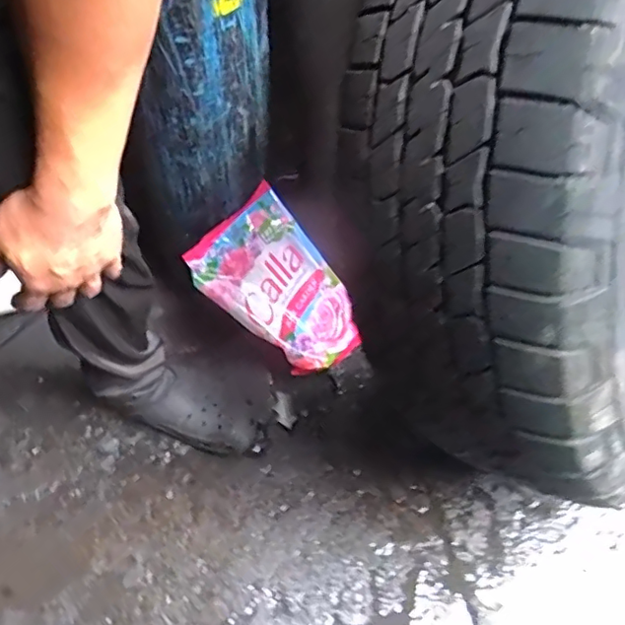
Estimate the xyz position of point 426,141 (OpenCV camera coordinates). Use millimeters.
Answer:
(88, -132, 444)

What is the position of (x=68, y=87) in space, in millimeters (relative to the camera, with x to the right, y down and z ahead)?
(-151, -139, 355)

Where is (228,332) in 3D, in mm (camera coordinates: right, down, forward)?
(-149, 36, 1015)

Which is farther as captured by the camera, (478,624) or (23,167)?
(478,624)

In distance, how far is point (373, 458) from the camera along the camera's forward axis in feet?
2.90

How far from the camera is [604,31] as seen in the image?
370mm

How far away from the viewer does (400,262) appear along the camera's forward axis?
48.9 centimetres

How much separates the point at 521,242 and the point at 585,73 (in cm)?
11.3

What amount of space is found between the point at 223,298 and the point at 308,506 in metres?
0.34

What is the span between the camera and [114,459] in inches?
35.23

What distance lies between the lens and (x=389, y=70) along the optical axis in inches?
18.25

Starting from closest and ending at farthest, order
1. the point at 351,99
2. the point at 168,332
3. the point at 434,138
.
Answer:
1. the point at 434,138
2. the point at 351,99
3. the point at 168,332

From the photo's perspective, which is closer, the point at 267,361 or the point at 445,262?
the point at 445,262

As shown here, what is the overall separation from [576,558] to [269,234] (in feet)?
2.15

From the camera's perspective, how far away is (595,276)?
16.09 inches

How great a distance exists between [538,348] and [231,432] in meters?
0.56

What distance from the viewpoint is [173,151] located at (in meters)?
0.78

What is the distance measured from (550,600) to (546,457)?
1.342ft

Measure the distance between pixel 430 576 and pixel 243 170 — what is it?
631mm

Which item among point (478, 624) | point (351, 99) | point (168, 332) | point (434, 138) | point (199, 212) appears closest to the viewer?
point (434, 138)

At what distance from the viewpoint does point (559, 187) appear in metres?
0.38

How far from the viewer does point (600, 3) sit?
366 millimetres
